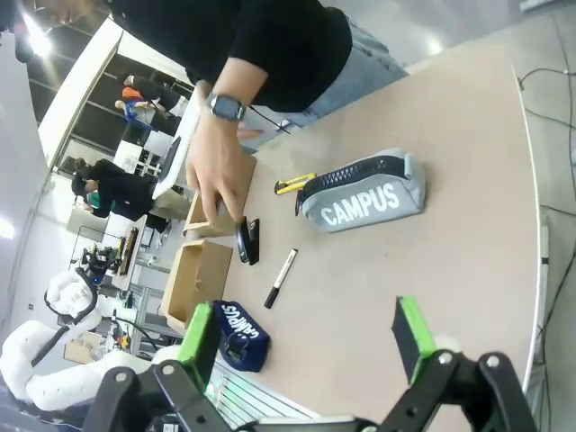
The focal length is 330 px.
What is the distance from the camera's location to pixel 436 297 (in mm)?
369

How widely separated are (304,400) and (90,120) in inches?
255.22

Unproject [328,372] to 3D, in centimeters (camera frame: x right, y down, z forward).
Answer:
(6.3, 23.8, 46.7)

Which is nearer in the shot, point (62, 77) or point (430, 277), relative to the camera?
point (430, 277)

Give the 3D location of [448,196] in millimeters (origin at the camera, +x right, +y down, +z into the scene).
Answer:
(218, -33, 403)

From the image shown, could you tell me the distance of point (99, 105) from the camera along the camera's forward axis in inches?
205.31

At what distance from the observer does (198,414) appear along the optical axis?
0.078 meters

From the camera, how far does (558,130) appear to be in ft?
2.887

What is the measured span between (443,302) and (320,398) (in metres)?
0.248

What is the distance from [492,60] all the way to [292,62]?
0.421m

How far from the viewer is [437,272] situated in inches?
15.01

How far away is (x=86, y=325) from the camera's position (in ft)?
3.162

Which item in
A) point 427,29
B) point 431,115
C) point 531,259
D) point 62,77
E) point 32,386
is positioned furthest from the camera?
point 62,77

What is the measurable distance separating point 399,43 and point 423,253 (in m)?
1.801

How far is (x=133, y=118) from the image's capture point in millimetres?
4924

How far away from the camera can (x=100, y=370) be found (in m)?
0.787

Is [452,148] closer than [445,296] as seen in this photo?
No

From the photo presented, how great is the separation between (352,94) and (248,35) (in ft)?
1.080

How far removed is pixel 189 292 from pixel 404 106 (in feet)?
2.609

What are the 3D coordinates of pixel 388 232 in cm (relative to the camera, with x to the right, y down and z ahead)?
(15.0, 1.8, 47.2)

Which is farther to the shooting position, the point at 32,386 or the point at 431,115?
the point at 32,386

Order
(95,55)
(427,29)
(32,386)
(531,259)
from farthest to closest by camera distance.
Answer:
(95,55), (427,29), (32,386), (531,259)

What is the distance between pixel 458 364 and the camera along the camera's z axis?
90mm
